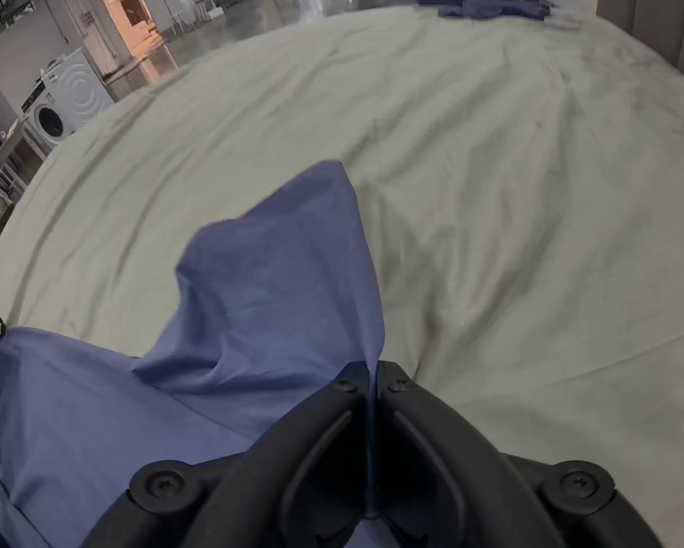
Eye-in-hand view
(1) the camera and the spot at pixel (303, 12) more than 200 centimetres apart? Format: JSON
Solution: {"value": true}
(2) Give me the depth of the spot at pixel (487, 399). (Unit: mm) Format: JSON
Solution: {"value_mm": 134}
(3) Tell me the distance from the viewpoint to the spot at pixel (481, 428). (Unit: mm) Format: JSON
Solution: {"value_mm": 128}
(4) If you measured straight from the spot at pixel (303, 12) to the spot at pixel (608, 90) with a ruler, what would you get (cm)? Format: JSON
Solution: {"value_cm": 358}
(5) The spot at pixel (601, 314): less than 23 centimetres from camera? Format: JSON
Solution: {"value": true}
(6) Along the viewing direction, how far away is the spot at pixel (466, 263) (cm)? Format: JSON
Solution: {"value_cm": 17}
